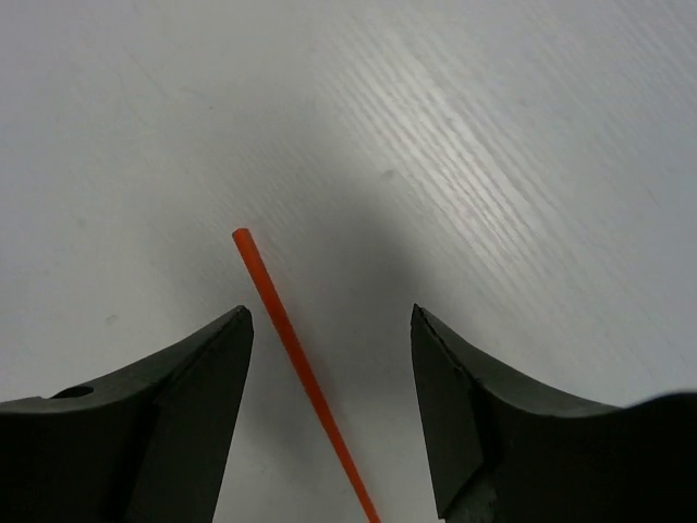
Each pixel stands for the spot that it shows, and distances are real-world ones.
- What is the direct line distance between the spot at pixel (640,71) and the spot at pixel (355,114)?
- 116 mm
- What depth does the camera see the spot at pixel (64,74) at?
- 191 mm
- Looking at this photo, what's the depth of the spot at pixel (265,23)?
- 179 mm
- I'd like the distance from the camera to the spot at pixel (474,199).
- 185 mm
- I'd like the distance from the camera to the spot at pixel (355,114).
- 183 mm
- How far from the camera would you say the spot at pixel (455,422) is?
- 88 mm
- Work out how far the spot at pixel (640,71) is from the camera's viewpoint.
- 170 mm
